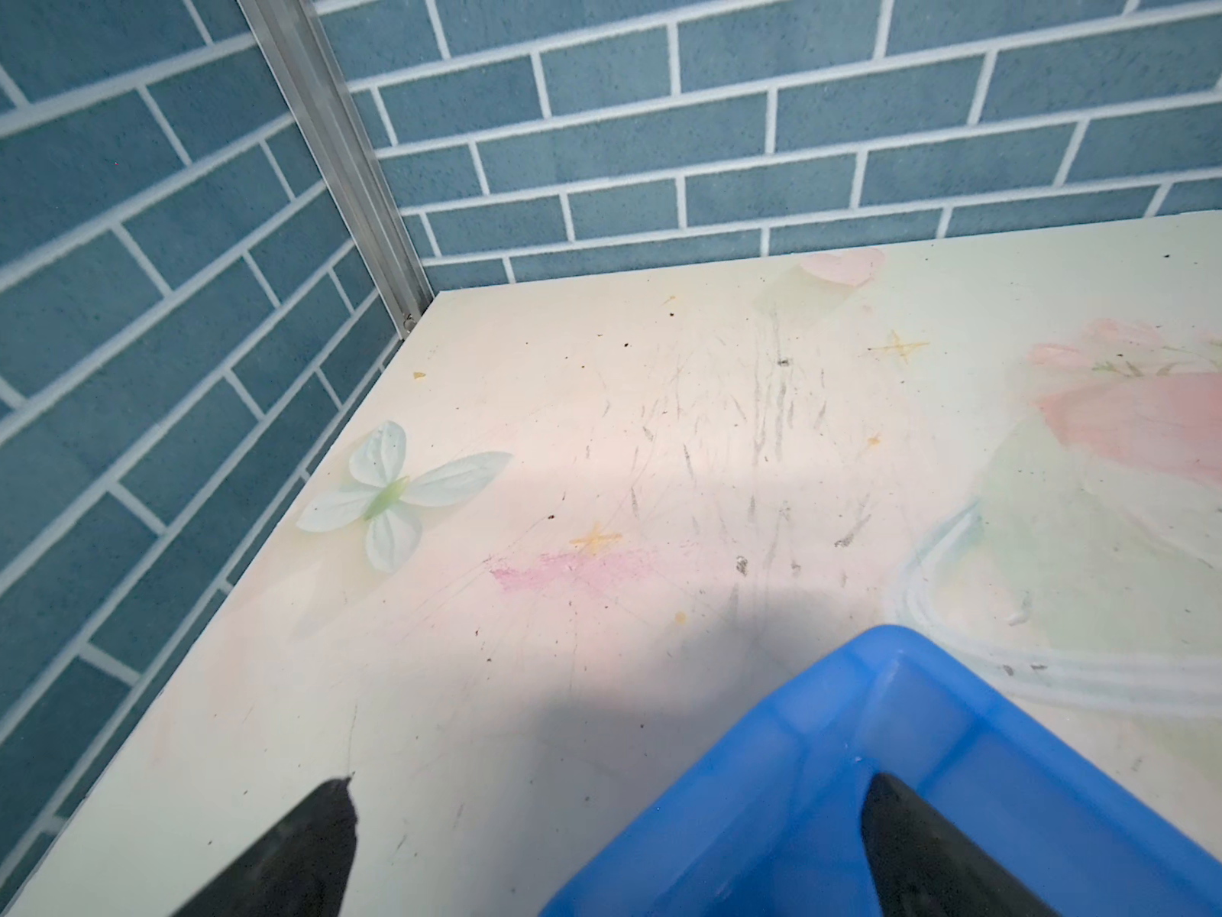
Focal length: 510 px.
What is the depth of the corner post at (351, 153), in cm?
37.6
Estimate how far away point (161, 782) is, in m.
0.203
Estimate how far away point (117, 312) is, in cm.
26.4
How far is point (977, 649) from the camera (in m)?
0.178
